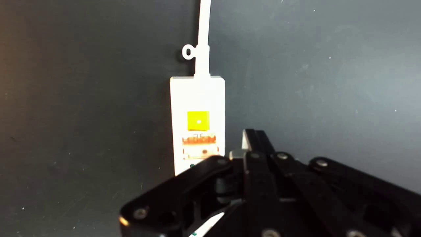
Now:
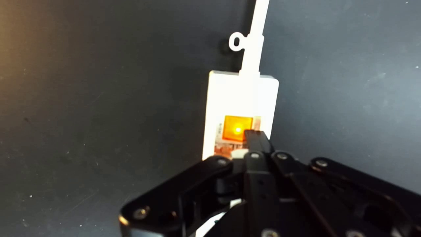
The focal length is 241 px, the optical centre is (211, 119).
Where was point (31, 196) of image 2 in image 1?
[23, 208]
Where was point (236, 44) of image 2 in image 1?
[188, 54]
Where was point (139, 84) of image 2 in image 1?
[112, 95]
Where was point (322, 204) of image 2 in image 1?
on the gripper
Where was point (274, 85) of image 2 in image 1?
[222, 83]
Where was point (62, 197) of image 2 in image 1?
[54, 204]
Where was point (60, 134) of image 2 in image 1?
[45, 148]
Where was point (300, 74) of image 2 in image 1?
[244, 71]
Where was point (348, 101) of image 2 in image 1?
[284, 88]
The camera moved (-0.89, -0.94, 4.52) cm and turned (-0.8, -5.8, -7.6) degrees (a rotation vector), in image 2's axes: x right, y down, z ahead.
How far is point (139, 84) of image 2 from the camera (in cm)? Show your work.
In image 1: (112, 95)
Lens distortion: small
With the camera's turn undone = (112, 95) rotated by (0.8, 5.8, 7.6) degrees = (143, 82)
Parallax in x = 143 − 139 = 4 px, too small to triangulate
Estimated depth ≈ 20.9 cm
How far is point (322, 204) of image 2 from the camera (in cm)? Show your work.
In image 1: it moves with the camera, so can't triangulate
Estimated depth ≈ 8.5 cm
